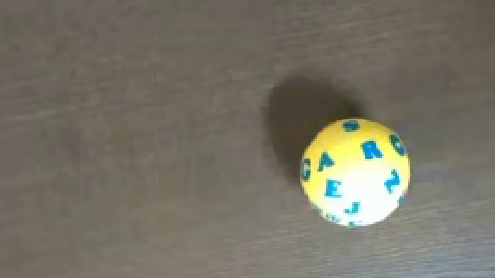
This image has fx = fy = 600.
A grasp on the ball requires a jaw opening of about 0.063 metres.
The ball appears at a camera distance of 0.343 metres.
